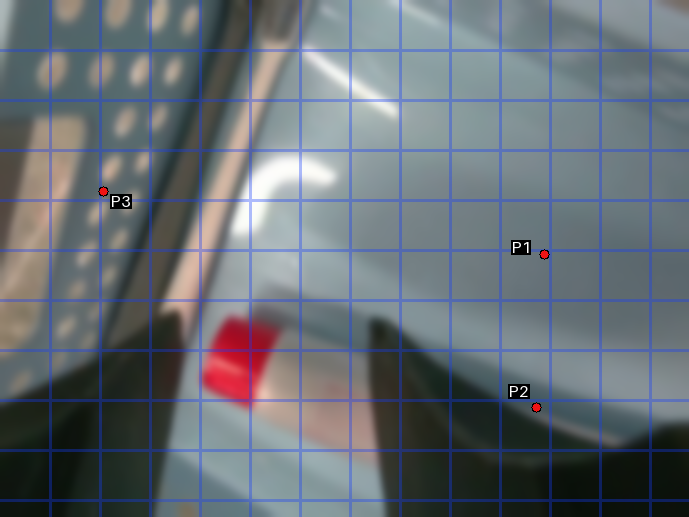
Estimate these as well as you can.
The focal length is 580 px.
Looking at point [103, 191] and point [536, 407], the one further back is point [536, 407].
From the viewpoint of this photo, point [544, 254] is 6.9 inches away.
